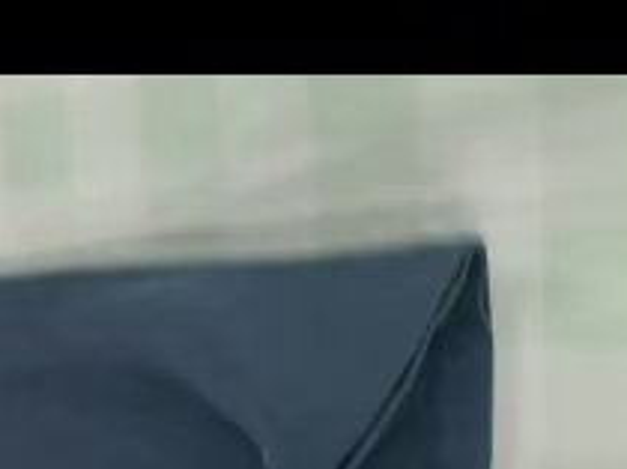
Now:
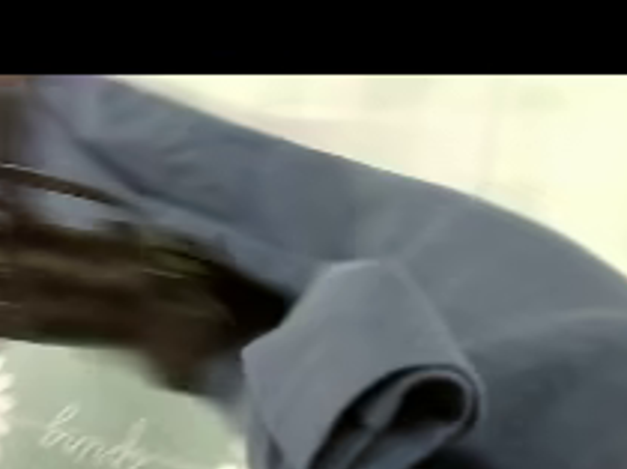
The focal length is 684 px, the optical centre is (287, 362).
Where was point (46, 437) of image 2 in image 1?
out of view
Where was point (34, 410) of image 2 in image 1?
out of view
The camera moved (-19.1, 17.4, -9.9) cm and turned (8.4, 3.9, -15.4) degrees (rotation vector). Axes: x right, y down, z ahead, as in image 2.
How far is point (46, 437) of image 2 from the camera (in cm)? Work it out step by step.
Match in image 1: out of view, so can't triangulate
Estimated depth ≈ 57.4 cm
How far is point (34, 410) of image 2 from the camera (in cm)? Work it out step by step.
Match in image 1: out of view, so can't triangulate
Estimated depth ≈ 58.0 cm
